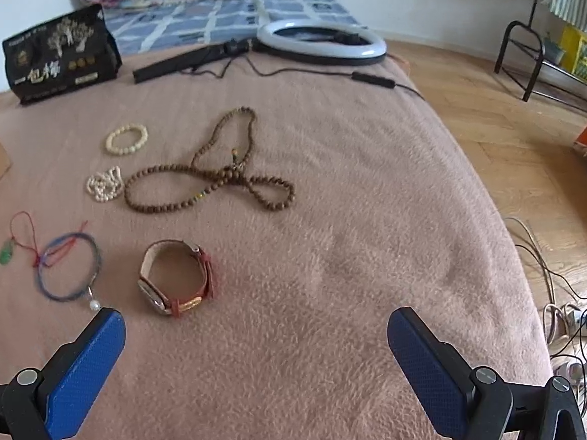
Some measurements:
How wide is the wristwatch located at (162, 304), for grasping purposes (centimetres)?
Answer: 5.5 centimeters
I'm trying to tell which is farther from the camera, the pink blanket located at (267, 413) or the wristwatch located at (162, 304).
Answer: the wristwatch
